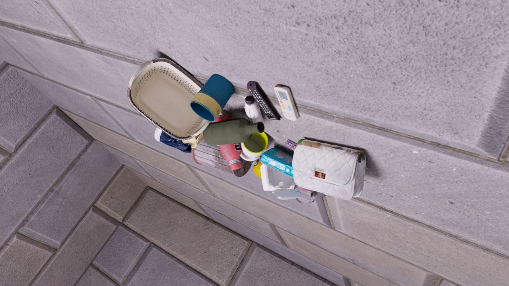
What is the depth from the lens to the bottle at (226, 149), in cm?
116.3
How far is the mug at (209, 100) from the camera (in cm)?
102.0
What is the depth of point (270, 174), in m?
1.304
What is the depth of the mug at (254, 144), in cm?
117.9
